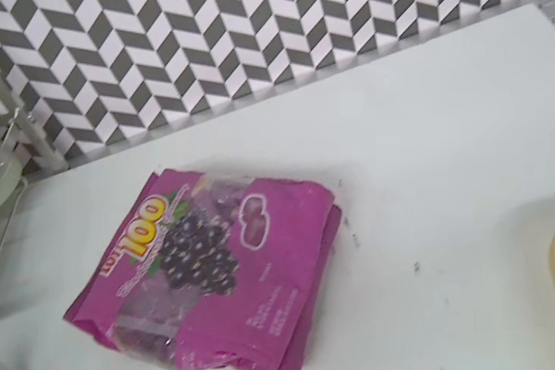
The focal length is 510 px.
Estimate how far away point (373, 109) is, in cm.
50.3
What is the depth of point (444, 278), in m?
0.36
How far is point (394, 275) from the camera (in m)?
0.37
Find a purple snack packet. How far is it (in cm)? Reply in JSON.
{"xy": [201, 290], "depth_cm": 33.5}
